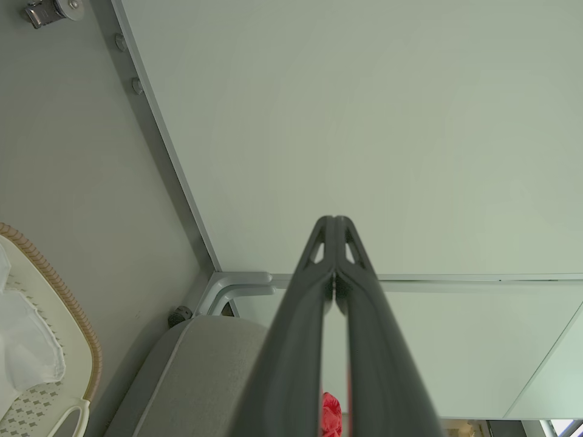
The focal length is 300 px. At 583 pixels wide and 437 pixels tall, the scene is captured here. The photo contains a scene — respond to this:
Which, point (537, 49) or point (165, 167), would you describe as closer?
point (537, 49)

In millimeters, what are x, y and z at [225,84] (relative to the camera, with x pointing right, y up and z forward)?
(-135, 277, 617)

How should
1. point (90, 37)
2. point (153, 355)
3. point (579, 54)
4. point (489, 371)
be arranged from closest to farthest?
point (579, 54), point (90, 37), point (153, 355), point (489, 371)

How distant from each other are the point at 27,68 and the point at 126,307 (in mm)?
484

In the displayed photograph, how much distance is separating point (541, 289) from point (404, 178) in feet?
1.817

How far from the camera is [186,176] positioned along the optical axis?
2.520ft

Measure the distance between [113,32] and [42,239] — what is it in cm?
44.6

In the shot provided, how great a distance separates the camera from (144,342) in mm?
746

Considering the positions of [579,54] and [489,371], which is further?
[489,371]

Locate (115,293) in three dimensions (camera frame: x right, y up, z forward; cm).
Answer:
(-36.8, -15.7, 66.4)

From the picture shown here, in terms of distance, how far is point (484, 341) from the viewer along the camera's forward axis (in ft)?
3.135

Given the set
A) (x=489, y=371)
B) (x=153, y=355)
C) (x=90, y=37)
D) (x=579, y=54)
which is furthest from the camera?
(x=489, y=371)

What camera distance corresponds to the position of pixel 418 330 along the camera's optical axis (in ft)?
3.251

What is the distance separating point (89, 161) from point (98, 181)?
0.139 ft

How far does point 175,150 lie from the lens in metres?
0.729

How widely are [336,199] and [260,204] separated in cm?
19.7

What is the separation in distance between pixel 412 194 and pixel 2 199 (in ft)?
2.464

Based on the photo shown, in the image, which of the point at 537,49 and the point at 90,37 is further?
the point at 90,37

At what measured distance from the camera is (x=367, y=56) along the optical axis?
53.7 cm

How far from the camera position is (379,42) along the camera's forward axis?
0.519m

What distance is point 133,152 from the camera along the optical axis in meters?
0.713

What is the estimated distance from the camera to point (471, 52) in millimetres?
495

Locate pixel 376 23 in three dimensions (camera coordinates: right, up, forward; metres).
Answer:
(0.151, 0.351, 0.503)
